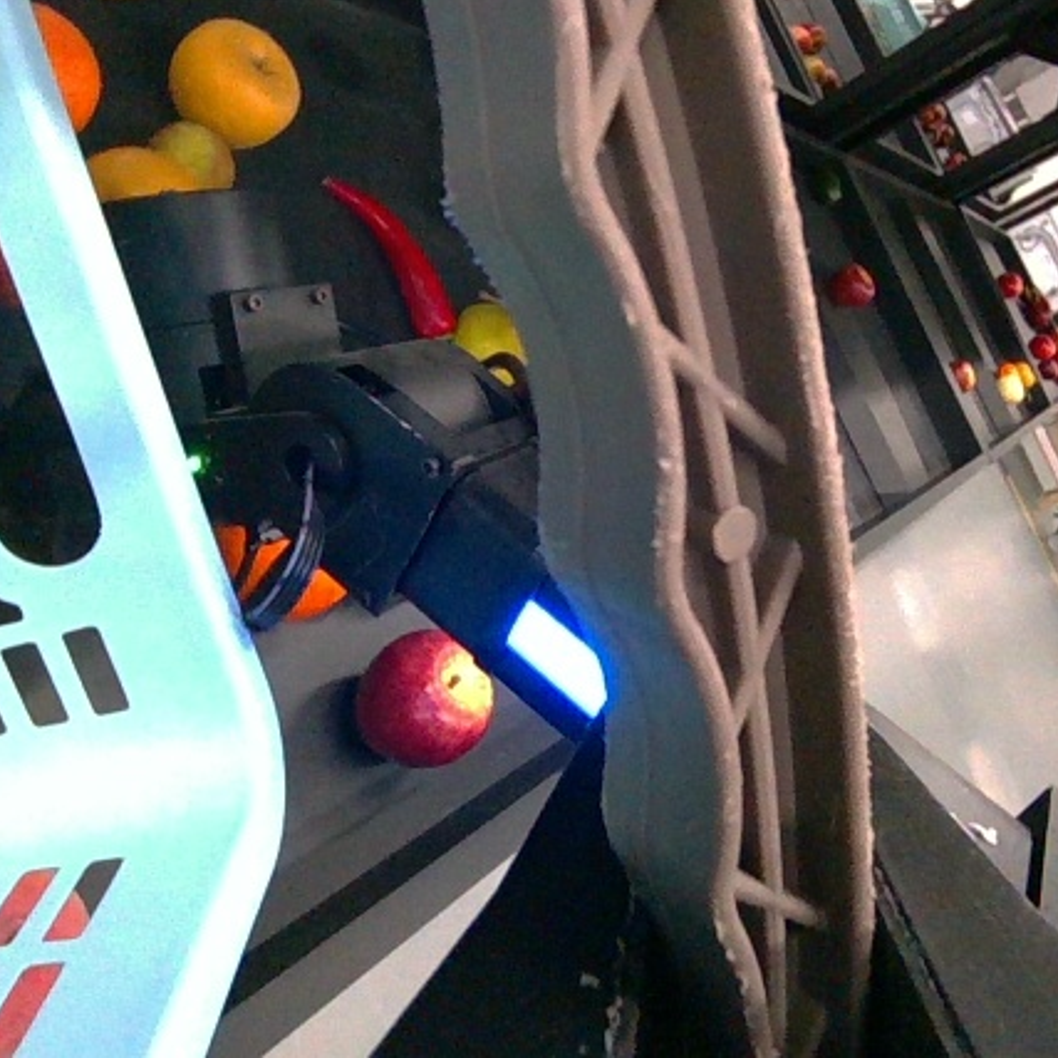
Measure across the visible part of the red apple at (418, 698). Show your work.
Real size ~ 7.5 cm
Opposite edges: (376, 656), (469, 749)
Size in pixels = sqrt((469 - 376)**2 + (749 - 656)**2) = 132 px
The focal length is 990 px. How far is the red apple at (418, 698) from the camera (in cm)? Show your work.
Distance from the camera = focal length * real size / size in pixels = 990 * 7.5 / 132 = 56.2 cm
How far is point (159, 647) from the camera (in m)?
0.228
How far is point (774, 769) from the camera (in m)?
0.068
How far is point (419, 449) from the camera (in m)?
0.251
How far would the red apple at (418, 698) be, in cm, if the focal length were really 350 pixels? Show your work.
Distance from the camera = focal length * real size / size in pixels = 350 * 7.5 / 132 = 19.9 cm
